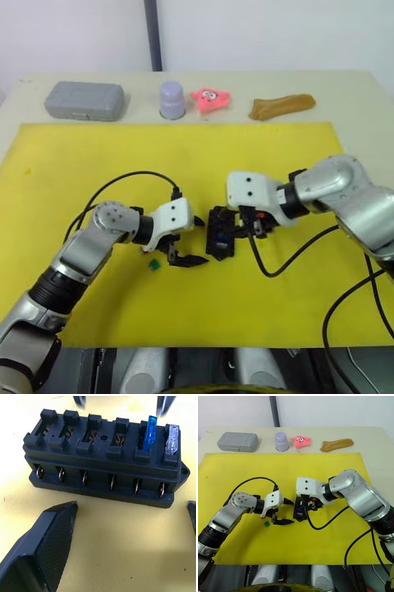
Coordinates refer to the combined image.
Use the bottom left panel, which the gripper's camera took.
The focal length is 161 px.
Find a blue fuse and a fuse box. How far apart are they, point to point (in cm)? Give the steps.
Blue fuse: pixel (150, 432), depth ≈ 8.6 cm
Fuse box: pixel (105, 461), depth ≈ 8.4 cm
Gap in the image plane ≈ 2.9 cm
Depth gap = 8.6 - 8.4 = 0.2 cm
Distance = √(gap in the image plane² + depth gap²) = √(2.9² + 0.2²) = 2.9 cm
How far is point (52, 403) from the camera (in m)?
0.16
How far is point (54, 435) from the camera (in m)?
0.09
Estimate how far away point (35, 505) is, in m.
0.10
